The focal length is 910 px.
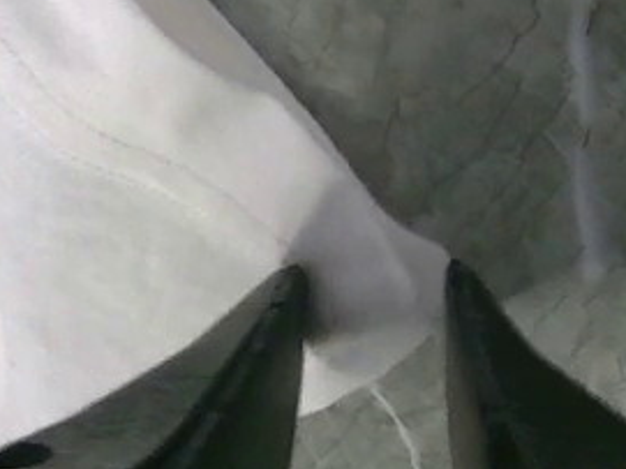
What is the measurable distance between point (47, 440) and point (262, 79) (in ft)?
0.21

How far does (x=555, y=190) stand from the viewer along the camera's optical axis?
5.37 inches

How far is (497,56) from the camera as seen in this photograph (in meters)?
0.12

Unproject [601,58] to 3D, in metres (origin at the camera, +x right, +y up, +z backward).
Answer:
(0.040, 0.025, -0.123)

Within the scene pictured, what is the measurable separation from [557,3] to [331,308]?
6.3cm

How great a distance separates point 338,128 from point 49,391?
0.261 ft

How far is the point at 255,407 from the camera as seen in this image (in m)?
0.11

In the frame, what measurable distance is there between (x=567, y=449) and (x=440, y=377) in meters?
0.09

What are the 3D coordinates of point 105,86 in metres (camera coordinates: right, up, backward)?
(-0.030, 0.022, -0.137)

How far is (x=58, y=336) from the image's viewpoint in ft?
0.55

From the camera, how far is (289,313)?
0.14 m

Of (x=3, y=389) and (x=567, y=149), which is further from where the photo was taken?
(x=3, y=389)

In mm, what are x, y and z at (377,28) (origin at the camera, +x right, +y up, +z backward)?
(9, 29, -126)

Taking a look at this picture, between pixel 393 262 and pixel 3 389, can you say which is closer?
pixel 393 262

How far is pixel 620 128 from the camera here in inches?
5.07

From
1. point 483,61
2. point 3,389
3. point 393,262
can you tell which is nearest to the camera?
point 483,61

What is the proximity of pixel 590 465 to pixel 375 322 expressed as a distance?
8.3cm

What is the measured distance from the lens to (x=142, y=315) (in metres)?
0.16

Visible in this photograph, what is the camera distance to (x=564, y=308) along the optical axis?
14.9 cm

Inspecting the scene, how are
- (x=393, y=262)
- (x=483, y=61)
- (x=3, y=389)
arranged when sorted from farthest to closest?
(x=3, y=389) → (x=393, y=262) → (x=483, y=61)

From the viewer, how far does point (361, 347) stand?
0.521 feet

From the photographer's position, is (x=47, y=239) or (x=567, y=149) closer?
(x=567, y=149)
